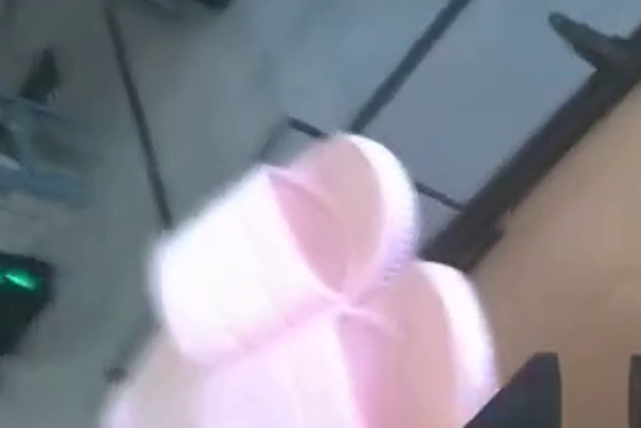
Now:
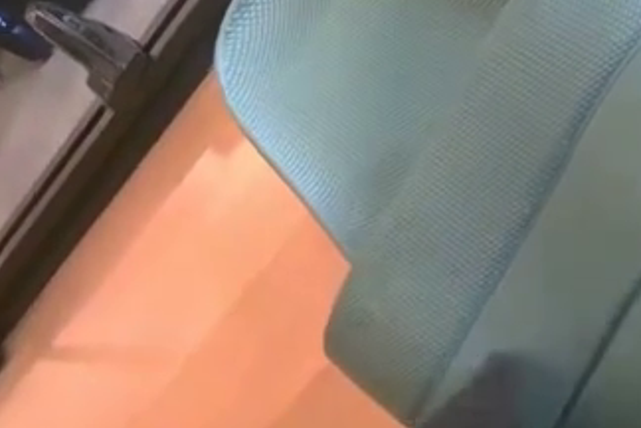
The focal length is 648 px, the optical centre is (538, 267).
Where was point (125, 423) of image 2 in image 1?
[619, 266]
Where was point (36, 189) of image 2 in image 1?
[543, 125]
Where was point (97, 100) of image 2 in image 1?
[593, 71]
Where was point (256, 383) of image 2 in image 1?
out of view
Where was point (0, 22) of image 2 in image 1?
out of view
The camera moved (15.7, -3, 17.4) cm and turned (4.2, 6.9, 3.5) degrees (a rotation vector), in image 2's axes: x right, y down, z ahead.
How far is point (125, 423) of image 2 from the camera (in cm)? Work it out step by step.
Same point in image 1: (619, 266)
Lens distortion: small
Without the rotation = (619, 266) rotated by (-4.2, -6.9, -3.5) degrees = (542, 311)
Shift in x = 542 - 125 = 417 px
Pixels from centre = 542 - 538 = 4 px
Depth = (focal length · move right - pixels from centre · move ahead) / shift = (648 · 15.7 - 4 · 17.4) / 417 = (10173.6 - 69.6) / 417 = 10104 / 417 = 24.2 cm
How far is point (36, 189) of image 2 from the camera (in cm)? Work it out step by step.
Same point in image 1: (543, 125)
Lens distortion: too large to triangulate
Depth by eye ≈ 26.9 cm
